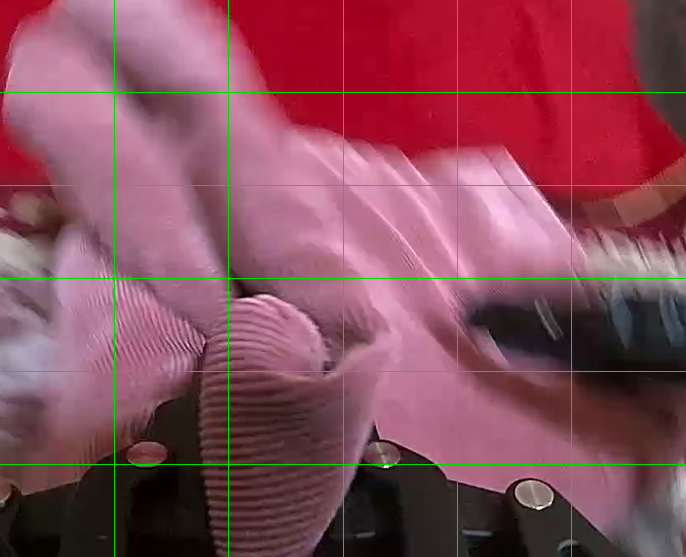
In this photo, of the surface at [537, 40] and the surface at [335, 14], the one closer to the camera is the surface at [335, 14].
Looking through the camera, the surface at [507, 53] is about 0.532 metres away.
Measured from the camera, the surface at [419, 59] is 0.488 metres away.
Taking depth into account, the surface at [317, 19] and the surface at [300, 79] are 0.069 metres apart.
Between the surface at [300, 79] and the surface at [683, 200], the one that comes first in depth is the surface at [300, 79].
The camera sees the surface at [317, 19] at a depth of 0.446 metres.
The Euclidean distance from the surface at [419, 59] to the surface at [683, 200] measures 0.444 metres.
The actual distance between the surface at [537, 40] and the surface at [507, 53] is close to 0.068 metres.
